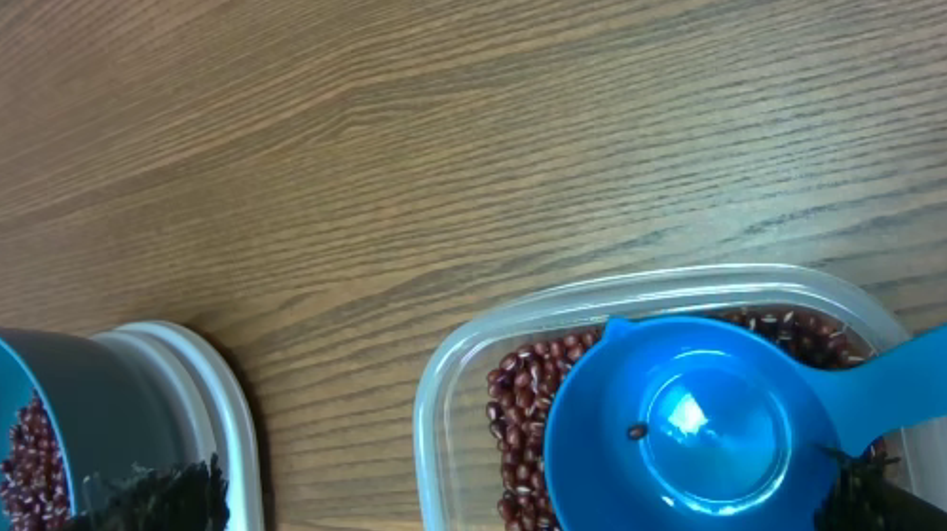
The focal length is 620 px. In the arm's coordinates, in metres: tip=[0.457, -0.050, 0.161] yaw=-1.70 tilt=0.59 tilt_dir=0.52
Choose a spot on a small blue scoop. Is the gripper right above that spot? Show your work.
Small blue scoop: at (687, 501)
Going straight down, the gripper lands at: (660, 386)
Gap right in the picture ≈ 0.009 m
Gap up in the picture ≈ -0.036 m
Picture right, in the arm's axes = (cos(yaw), sin(yaw)) = (cos(-1.70), sin(-1.70)) = (-0.129, -0.992)
Picture up, in the arm's axes = (-sin(yaw), cos(yaw)) = (0.992, -0.129)
Move = gap right × picture right + gap up × picture up = 0.009 × (-0.129, -0.992) + (-0.036) × (0.992, -0.129) = (-0.037, -0.004) m
New position = tip + move = (0.457, -0.050) + (-0.037, -0.004) = (0.420, -0.054) m
Length of the move = √((-0.037)² + (-0.004)²) = 0.037 m
Lined up (within 0.02 m)? 0.037 ≥ 0.02, so no
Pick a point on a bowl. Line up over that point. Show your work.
Bowl: at (450, 509)
Going straight down, the gripper lands at: (660, 386)
Gap right in the picture ≈ -0.069 m
Gap up in the picture ≈ -0.044 m
Picture right, in the arm's axes = (cos(yaw), sin(yaw)) = (cos(-1.70), sin(-1.70)) = (-0.129, -0.992)
Picture up, in the arm's axes = (-sin(yaw), cos(yaw)) = (0.992, -0.129)
Move = gap right × picture right + gap up × picture up = -0.069 × (-0.129, -0.992) + (-0.044) × (0.992, -0.129) = (-0.035, 0.074) m
New position = tip + move = (0.457, -0.050) + (-0.035, 0.074) = (0.422, 0.024) m
Length of the move = √((-0.035)² + 0.074²) = 0.082 m
Lined up to begin with (within 0.02 m)? 0.082 ≥ 0.02, so no
